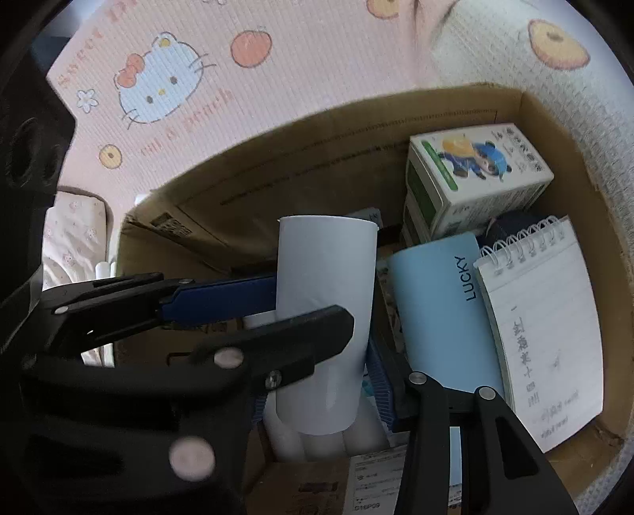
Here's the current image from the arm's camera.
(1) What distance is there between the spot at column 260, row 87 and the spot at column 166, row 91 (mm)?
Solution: Close to 166 mm.
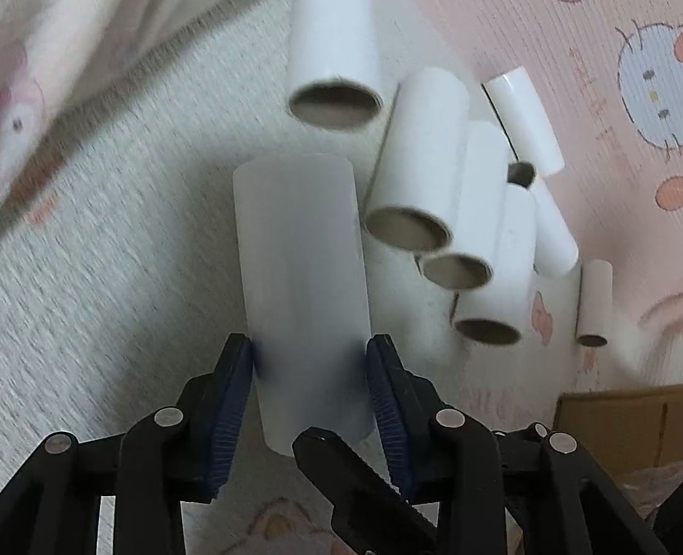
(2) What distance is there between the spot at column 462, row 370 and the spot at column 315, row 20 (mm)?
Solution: Close to 213 mm.
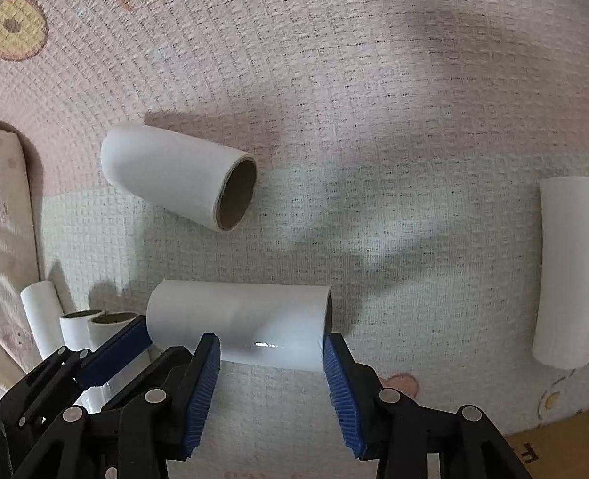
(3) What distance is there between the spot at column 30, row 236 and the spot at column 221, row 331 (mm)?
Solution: Close to 225 mm.
